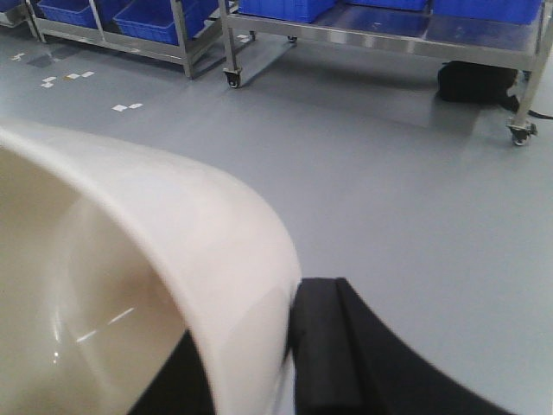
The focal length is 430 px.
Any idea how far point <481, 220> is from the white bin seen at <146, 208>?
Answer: ~1.54 meters.
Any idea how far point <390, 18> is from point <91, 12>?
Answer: ~1.74 meters.
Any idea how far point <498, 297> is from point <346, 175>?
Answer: ~0.69 meters.
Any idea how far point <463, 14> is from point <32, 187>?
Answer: ~2.15 meters.
